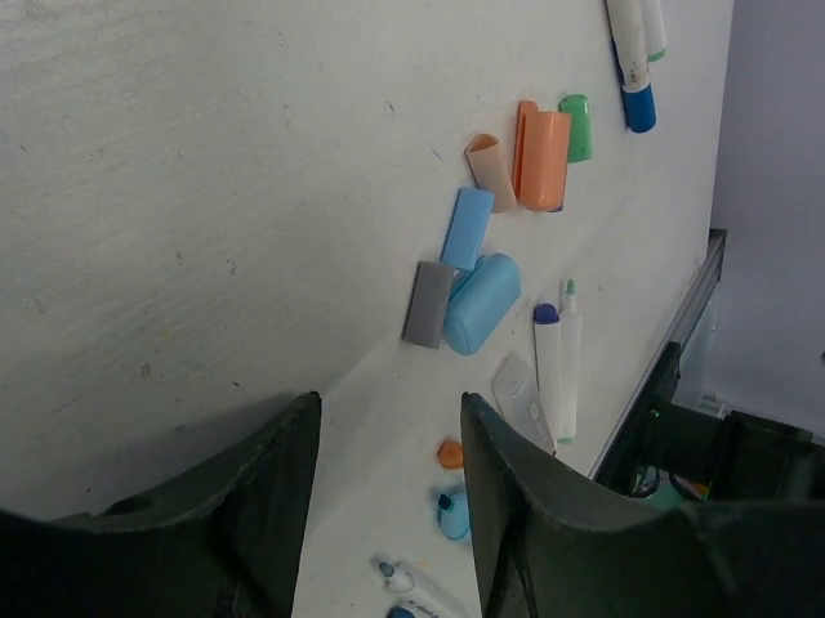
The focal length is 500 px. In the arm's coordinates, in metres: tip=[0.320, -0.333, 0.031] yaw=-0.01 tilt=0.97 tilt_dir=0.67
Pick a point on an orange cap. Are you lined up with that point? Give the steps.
Orange cap: at (543, 131)
Where the gripper would land if lowered vertically: (341, 374)
Offset right in the image ≈ 0.097 m
Offset up in the image ≈ 0.079 m
Image right, in the arm's axes = (cos(yaw), sin(yaw)) = (cos(-0.01), sin(-0.01)) = (1.000, -0.010)
Image up, in the arm's axes = (-sin(yaw), cos(yaw)) = (0.010, 1.000)
Move = offset right · image right + offset up · image up = 0.097 · (1.000, -0.010) + 0.079 · (0.010, 1.000) = (0.098, 0.078) m
Goal = tip + move = (0.320, -0.333) + (0.098, 0.078) = (0.418, -0.255) m
Length of the move = √(0.098² + 0.078²) = 0.125 m
Lined up (within 0.02 m)? 0.125 ≥ 0.02, so no
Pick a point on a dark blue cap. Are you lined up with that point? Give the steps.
Dark blue cap: at (545, 314)
Where the gripper would land if lowered vertically: (341, 374)
Offset right in the image ≈ 0.134 m
Offset up in the image ≈ -0.009 m (measured in the arm's xy plane; from this camera angle, the point appears above the landing spot)
Image right, in the arm's axes = (cos(yaw), sin(yaw)) = (cos(-0.01), sin(-0.01)) = (1.000, -0.010)
Image up, in the arm's axes = (-sin(yaw), cos(yaw)) = (0.010, 1.000)
Move = offset right · image right + offset up · image up = 0.134 · (1.000, -0.010) + (-0.009) · (0.010, 1.000) = (0.134, -0.010) m
Goal = tip + move = (0.320, -0.333) + (0.134, -0.010) = (0.454, -0.343) m
Length of the move = √(0.134² + (-0.010)²) = 0.134 m
Lined up (within 0.02 m)? 0.134 ≥ 0.02, so no
